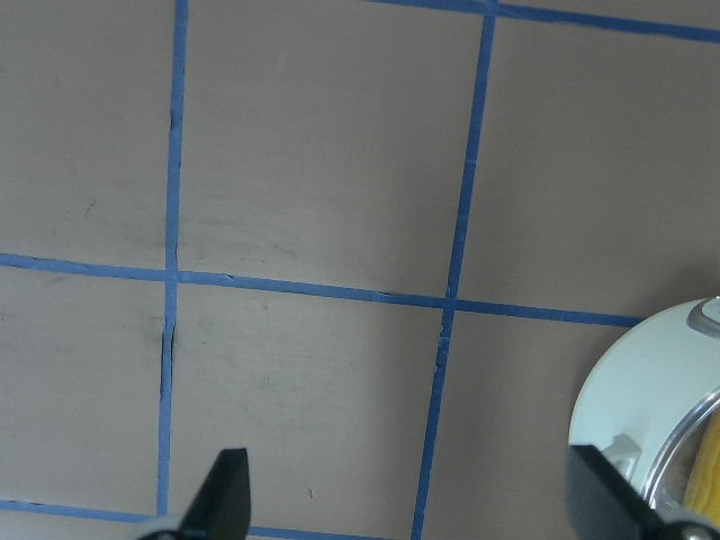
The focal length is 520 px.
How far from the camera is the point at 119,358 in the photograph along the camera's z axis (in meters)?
0.457

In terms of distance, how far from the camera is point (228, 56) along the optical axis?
40.9 centimetres

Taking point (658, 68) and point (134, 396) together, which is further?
point (134, 396)

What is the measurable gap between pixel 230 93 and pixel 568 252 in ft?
1.009

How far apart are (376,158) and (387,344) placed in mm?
160

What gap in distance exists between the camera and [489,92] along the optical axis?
0.415m

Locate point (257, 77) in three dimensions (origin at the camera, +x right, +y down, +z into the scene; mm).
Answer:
(-85, -152, 412)

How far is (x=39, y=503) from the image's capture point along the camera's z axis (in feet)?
1.589

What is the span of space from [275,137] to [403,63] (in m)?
0.118

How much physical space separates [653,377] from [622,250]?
119mm

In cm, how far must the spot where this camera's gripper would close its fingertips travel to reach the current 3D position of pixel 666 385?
27.2

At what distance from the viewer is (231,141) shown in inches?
16.60

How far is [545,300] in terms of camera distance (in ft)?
1.468

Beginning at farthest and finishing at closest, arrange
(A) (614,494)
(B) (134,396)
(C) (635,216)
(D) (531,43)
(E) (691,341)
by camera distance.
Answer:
(B) (134,396)
(C) (635,216)
(D) (531,43)
(E) (691,341)
(A) (614,494)

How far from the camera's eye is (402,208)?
0.432 metres

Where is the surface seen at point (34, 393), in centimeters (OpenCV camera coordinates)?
(-29.5, 11.1, 46.3)

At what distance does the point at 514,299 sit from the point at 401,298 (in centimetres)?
9.8

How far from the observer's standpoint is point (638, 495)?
0.383 feet

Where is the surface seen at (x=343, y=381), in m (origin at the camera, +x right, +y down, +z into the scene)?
(-0.019, 0.100, 0.461)

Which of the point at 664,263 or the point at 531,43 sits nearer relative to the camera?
the point at 531,43

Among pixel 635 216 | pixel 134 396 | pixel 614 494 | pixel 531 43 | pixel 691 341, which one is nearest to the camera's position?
pixel 614 494

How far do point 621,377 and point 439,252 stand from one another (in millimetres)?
169

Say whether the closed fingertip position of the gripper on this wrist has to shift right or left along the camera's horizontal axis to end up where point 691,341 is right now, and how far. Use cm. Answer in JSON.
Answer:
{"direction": "right", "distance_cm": 21.8}

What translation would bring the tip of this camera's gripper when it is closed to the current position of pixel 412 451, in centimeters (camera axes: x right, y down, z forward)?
(3.1, 10.8, 31.3)

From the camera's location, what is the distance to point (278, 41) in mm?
407

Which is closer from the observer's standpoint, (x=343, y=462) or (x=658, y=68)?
(x=658, y=68)

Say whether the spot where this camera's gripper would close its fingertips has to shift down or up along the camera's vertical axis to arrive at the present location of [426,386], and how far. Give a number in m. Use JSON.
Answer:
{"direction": "down", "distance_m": 0.046}
